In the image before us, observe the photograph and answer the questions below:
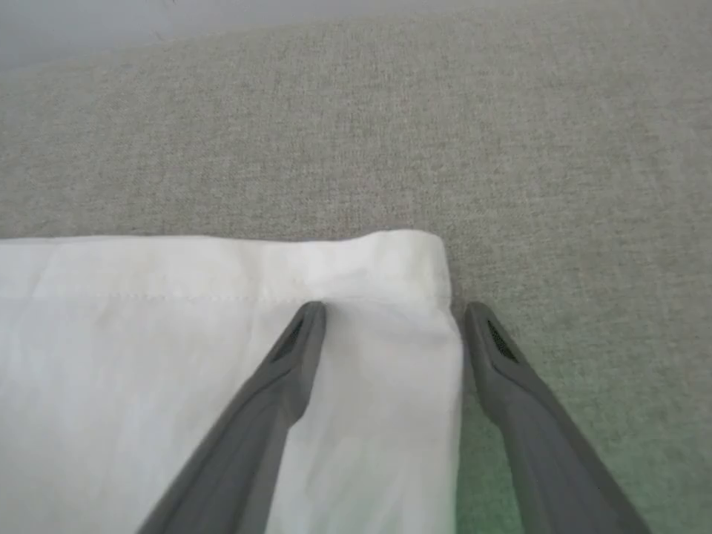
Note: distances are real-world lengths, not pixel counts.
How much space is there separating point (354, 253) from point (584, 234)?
0.226 feet

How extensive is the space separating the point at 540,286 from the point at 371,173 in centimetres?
6.3

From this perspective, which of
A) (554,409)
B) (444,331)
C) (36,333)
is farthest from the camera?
(36,333)

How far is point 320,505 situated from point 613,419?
77 mm

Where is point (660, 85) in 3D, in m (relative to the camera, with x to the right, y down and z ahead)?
(0.109, -0.066, 0.117)

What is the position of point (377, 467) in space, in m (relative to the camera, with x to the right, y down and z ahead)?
(0.005, 0.050, 0.091)

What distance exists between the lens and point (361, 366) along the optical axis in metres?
0.099

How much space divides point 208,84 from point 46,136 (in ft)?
0.217

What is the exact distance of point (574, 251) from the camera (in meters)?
0.100

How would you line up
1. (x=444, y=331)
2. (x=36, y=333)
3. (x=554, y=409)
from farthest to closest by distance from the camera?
(x=36, y=333) → (x=444, y=331) → (x=554, y=409)

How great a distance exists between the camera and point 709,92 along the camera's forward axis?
11.4 centimetres

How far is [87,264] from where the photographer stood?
124mm

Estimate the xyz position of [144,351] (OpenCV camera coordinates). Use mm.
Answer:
(-61, 25, 112)

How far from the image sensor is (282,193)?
12.1 cm

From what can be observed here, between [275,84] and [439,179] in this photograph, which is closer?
[439,179]

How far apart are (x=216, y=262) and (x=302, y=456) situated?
0.203 feet

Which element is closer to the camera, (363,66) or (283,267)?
(283,267)

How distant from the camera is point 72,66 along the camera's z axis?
0.535 feet

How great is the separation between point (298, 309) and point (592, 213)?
92 mm

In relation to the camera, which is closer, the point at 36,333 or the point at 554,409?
the point at 554,409

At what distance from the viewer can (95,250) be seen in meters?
0.125

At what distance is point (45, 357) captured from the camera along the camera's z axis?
11.6 cm

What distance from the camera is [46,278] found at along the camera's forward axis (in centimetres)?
12.5
